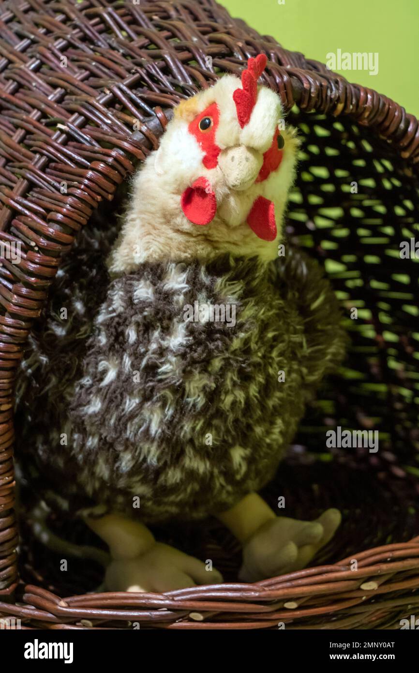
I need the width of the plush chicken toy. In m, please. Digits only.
0.189
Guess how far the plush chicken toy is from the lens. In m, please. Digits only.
0.623
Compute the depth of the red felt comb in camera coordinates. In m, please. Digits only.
0.582
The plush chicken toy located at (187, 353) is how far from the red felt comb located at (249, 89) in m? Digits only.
0.167
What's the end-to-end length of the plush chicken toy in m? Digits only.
0.353
